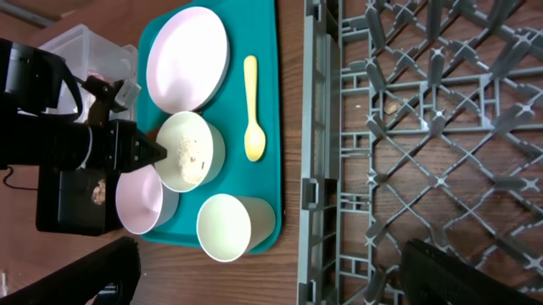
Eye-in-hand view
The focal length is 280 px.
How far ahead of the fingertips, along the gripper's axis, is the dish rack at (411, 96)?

0.229 metres in the pointing direction.

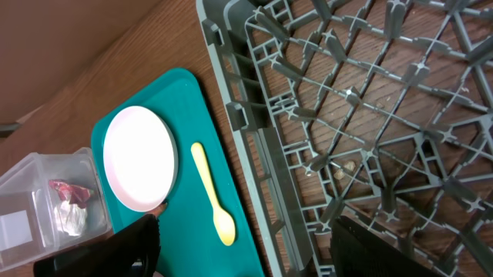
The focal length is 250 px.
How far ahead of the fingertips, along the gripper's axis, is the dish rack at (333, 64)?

0.233 metres in the pointing direction.

